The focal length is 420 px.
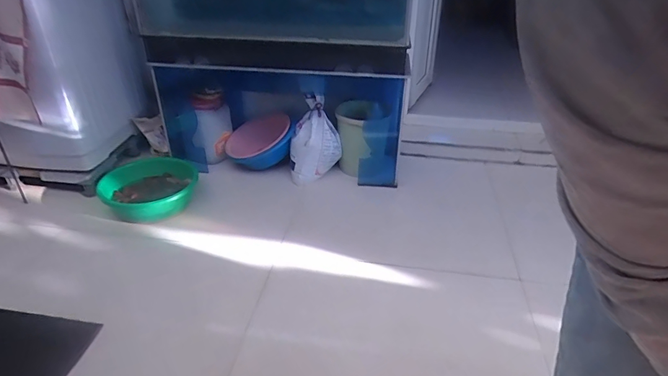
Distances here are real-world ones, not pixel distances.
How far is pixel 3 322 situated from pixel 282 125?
1350mm

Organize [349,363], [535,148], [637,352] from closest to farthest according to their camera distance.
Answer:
[637,352]
[349,363]
[535,148]

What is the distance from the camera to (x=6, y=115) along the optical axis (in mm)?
1386

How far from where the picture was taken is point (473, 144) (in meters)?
2.152

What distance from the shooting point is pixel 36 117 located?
4.661 ft

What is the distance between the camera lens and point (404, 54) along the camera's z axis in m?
1.588

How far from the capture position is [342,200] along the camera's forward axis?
1737mm

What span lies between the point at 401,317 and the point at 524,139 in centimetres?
132.0

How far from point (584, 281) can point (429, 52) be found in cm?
220.5

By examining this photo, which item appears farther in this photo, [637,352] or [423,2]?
[423,2]

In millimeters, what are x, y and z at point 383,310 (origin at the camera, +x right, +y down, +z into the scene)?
(146, 359, 1245)

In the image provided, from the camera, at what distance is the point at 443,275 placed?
4.476 feet

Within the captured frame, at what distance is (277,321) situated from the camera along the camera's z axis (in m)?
1.243

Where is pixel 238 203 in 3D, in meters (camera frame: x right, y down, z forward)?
(-0.380, 0.063, 1.695)

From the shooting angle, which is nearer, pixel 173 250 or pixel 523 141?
pixel 173 250

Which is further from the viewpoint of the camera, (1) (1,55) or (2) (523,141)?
(2) (523,141)

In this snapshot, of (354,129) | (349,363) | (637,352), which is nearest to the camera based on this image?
(637,352)

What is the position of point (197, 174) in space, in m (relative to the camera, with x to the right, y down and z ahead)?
(-0.580, -0.057, 1.807)

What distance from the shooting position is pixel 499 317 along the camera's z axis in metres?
1.212

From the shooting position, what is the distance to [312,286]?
132.7 centimetres

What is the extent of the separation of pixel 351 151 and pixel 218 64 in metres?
0.624

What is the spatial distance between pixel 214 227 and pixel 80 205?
1.725 feet

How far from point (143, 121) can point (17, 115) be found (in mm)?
452
